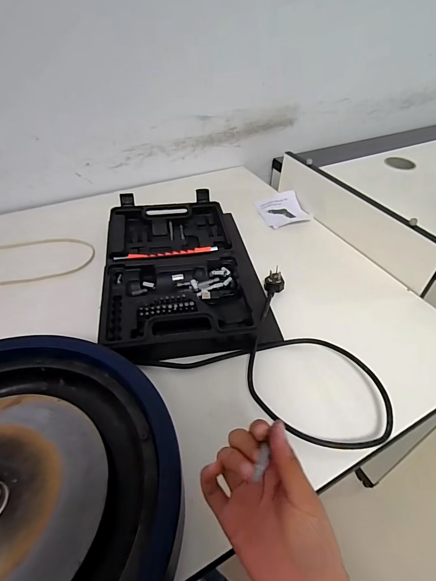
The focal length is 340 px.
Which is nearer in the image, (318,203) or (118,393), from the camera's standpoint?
(118,393)

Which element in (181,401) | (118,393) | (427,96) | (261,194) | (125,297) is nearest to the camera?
(118,393)

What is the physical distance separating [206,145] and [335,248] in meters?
0.387

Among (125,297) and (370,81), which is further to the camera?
(370,81)

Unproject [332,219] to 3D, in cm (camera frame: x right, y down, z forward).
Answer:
(23.4, -14.4, 69.0)

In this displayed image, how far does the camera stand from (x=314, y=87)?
2.703 ft

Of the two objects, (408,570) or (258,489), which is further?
(408,570)

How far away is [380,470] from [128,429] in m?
0.880

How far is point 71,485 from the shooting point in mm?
273

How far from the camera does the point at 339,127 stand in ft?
3.012

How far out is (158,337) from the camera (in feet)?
1.379

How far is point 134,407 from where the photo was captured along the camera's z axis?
316 mm

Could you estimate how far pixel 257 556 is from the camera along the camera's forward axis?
237mm

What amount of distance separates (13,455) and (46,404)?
0.048 metres

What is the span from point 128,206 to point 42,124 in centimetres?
21.2

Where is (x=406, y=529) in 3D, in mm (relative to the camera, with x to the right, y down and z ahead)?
(529, 672, 950)

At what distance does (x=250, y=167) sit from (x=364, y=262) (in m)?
0.414

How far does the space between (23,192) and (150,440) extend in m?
0.562

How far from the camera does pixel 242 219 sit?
67.1cm

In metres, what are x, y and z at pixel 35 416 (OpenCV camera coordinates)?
(-0.167, 0.116, 0.310)

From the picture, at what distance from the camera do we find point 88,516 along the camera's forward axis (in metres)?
0.259

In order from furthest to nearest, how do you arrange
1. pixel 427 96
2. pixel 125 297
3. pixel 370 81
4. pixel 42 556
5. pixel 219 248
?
1. pixel 427 96
2. pixel 370 81
3. pixel 219 248
4. pixel 125 297
5. pixel 42 556

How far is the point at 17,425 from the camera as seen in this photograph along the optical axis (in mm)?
304
